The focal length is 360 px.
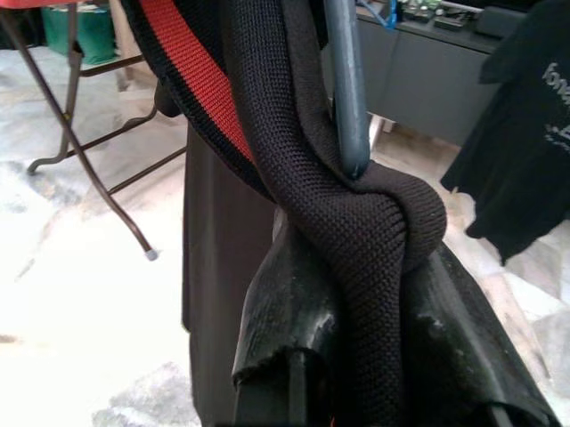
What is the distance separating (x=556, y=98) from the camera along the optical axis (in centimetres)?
76.2

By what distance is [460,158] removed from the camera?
1052 millimetres

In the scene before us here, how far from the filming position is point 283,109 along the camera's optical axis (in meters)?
0.071

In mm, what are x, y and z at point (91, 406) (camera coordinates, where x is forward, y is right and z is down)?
(720, -388, 396)

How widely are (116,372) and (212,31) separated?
86.0cm

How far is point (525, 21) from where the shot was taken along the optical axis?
0.812 meters

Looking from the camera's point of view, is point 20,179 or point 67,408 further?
point 20,179

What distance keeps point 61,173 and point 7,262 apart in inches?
15.52

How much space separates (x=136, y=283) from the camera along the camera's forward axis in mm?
939

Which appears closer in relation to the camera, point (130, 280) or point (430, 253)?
point (430, 253)

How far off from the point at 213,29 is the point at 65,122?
1.020m

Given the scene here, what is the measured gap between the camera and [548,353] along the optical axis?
91.4cm

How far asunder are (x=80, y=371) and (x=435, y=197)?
35.92 inches

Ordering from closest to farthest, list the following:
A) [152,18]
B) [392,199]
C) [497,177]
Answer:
1. [392,199]
2. [152,18]
3. [497,177]

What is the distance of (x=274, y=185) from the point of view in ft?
0.217

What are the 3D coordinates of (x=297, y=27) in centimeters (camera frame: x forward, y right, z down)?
(7.8, 0.3, -3.9)

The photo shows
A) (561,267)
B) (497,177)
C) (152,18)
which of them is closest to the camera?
(152,18)

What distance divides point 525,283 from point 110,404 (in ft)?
3.767

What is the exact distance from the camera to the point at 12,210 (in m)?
1.079

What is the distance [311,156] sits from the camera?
6.6 centimetres

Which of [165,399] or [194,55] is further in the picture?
[165,399]

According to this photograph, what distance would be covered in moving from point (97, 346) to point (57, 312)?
0.145 m

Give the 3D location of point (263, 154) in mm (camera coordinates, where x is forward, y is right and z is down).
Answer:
(69, -4, -10)
